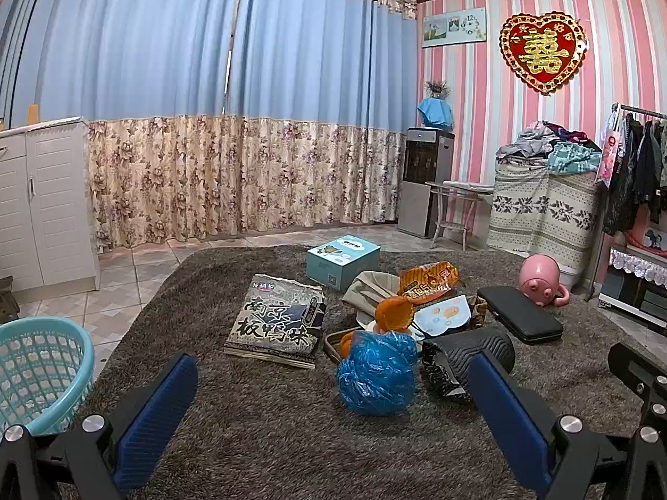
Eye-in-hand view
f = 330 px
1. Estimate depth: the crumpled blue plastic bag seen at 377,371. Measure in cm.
The crumpled blue plastic bag seen at 377,371 sits about 25.5 centimeters away.
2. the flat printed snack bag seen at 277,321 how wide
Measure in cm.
Around 9.5 centimeters, I'd say.
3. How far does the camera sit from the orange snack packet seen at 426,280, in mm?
514 millimeters.
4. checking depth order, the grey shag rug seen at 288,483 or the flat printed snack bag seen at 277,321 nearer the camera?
That would be the grey shag rug.
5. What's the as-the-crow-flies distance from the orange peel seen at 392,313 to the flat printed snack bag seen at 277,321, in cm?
roughly 12.5 centimeters
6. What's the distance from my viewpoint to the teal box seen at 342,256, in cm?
It's about 50.7 centimeters away.
